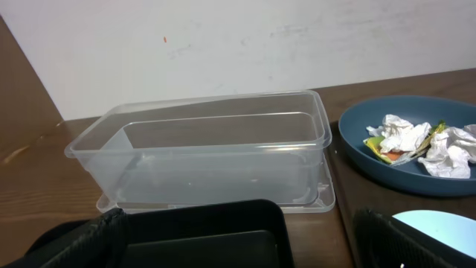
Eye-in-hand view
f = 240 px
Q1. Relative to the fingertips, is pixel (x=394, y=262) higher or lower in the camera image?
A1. lower

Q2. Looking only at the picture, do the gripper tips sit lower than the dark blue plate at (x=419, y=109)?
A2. yes

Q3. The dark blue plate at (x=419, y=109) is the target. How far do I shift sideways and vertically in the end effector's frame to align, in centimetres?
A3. right 28.6 and down 5.9

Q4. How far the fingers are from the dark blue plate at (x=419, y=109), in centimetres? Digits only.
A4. 41.3

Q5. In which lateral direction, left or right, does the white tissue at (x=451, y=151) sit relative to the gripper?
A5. right

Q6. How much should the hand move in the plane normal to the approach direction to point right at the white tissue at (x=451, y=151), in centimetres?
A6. right 26.3 and down 7.7

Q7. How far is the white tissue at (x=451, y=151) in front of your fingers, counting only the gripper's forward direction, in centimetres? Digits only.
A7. 18.7

